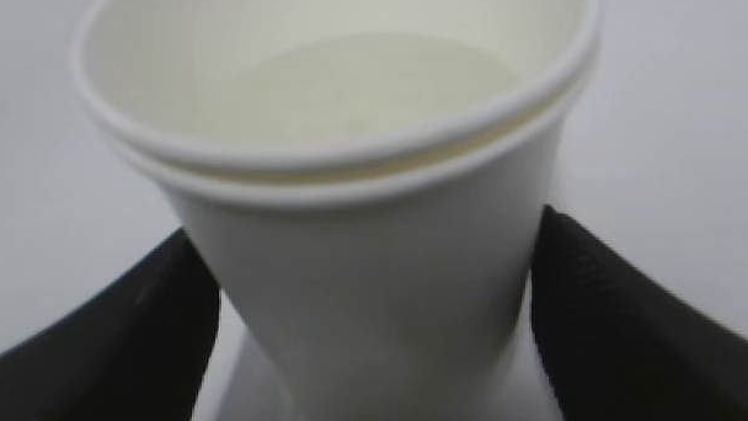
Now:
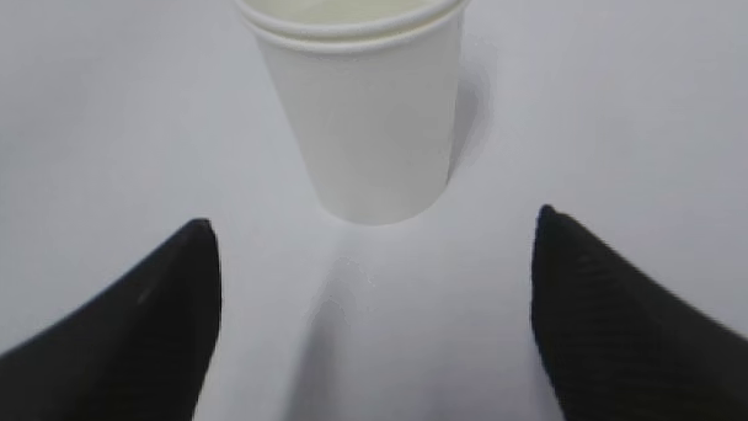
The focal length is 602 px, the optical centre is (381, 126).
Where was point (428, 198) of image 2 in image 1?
[485, 380]
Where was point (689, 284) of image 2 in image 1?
out of view
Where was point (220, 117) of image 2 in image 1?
[150, 212]
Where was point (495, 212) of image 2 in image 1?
hidden
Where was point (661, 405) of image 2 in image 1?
on the gripper
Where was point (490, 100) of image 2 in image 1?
[557, 179]
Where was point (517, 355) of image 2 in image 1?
out of view
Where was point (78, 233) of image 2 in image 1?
out of view
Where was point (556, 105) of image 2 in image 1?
[663, 187]
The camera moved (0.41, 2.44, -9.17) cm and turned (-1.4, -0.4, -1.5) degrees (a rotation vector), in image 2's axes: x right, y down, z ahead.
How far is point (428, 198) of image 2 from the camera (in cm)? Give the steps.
Same point in image 1: (485, 380)
Lens distortion: small
Corrected for the turn = (485, 380) rotated by (1.4, 0.4, 1.5) degrees = (482, 366)
Shift in y = 366 - 198 = 168 px
Pixels from centre = 366 - 126 = 240 px
Depth = (focal length × move down - pixels from centre × move ahead) / shift = (602 × 2.44 - 240 × (-9.17)) / 168 = (1468.88 - (-2200.8)) / 168 = 3669.68 / 168 = 21.8 cm
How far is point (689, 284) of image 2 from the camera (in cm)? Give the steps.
Same point in image 1: out of view, so can't triangulate
Estimated depth ≈ 19.1 cm
